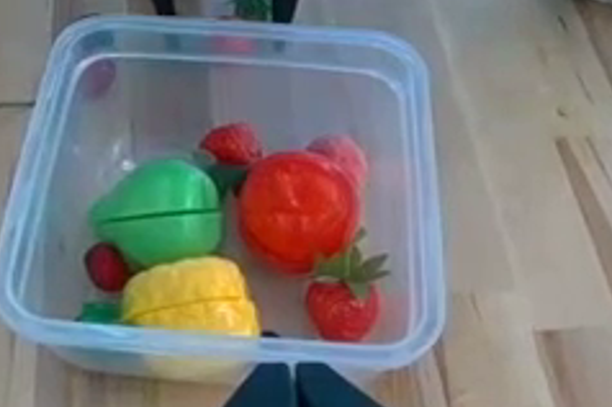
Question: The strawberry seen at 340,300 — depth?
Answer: 14.2 in

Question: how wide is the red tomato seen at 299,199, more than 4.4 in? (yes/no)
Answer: no

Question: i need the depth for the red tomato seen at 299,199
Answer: 14.3 in

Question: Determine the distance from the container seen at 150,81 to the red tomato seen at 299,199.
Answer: 3.9 in

